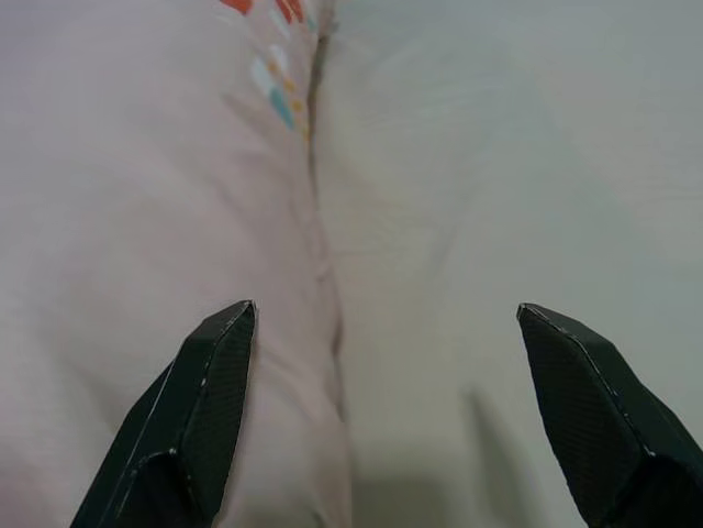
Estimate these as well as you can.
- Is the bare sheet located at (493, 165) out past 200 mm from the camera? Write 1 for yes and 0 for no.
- 1
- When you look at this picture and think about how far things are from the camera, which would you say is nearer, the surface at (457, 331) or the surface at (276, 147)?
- the surface at (457, 331)
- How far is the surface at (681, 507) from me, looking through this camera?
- 66 mm
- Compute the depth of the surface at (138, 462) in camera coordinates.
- 65 mm
